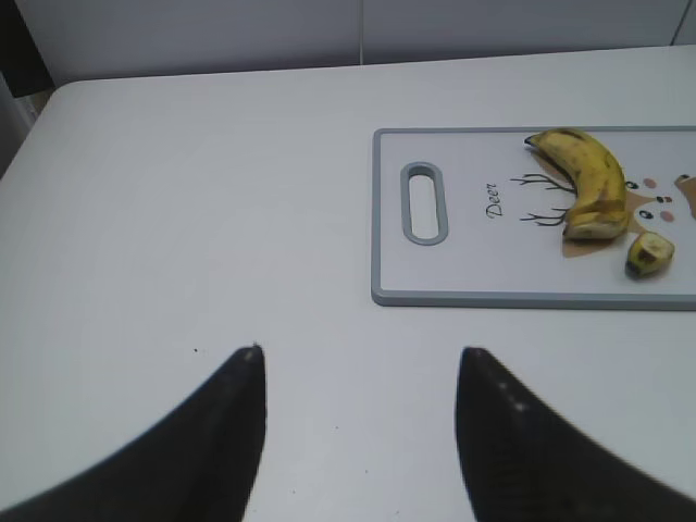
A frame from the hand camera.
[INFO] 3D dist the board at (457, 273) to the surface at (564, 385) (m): 0.118
